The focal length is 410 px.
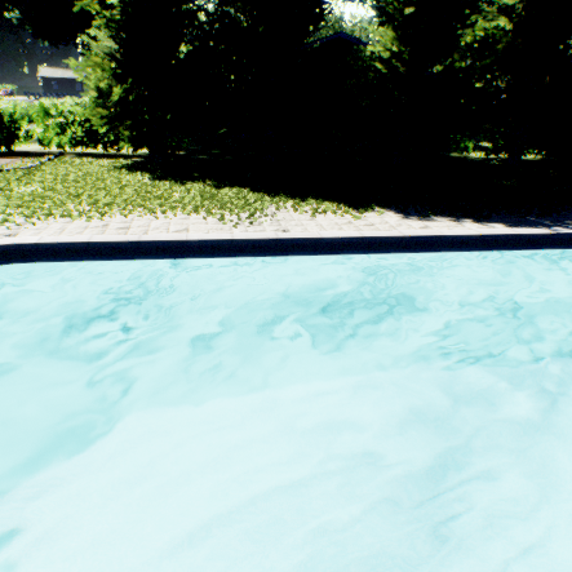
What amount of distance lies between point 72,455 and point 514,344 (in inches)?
347

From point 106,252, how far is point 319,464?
16.1ft

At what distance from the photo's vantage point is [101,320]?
768 cm

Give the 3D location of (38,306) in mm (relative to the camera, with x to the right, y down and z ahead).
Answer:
(-4486, 345, 7292)

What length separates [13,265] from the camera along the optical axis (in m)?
6.85

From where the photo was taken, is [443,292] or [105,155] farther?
[105,155]

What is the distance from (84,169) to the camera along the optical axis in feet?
40.3

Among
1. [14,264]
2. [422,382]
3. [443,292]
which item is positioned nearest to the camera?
[14,264]

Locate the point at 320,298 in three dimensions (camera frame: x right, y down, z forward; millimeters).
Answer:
(672, 208, 8437)

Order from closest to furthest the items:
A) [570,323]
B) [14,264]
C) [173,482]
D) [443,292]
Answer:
1. [173,482]
2. [14,264]
3. [443,292]
4. [570,323]

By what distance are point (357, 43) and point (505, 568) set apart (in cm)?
2294

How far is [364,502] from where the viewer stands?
6065 millimetres

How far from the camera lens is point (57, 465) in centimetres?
645

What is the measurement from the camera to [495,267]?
8.98 meters

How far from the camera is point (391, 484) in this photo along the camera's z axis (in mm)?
6324

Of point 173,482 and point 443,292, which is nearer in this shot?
point 173,482

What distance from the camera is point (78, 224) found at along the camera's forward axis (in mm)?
7821

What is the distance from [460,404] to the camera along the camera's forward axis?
25.5 ft

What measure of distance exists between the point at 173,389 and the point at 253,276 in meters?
2.60

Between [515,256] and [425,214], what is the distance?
6.64 feet

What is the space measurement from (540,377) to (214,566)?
6700mm

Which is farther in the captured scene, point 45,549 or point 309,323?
point 309,323

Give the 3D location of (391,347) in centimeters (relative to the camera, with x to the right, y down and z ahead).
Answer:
(224, 126, 926)
